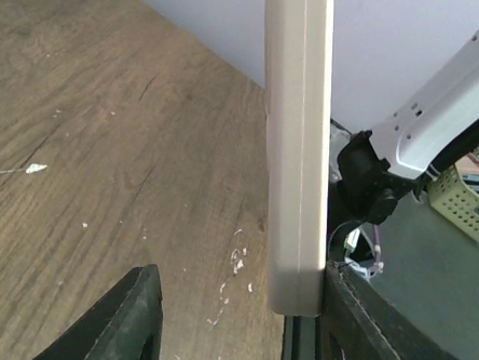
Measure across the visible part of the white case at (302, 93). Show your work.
Physical span ≈ 1.3 cm
Endpoints: (266, 93), (329, 94)
Span in pixels = √((329 - 266)² + (94 - 93)²) = 63 px
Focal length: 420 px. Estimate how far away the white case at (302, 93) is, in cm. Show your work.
Depth = focal length × physical span / span in pixels = 420 × 1.3 / 63 = 8.7 cm
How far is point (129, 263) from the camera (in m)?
0.377
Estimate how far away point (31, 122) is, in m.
0.415
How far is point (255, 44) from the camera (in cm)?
77.5
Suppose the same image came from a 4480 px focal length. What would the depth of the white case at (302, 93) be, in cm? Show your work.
Depth = focal length × physical span / span in pixels = 4480 × 1.3 / 63 = 92.4 cm
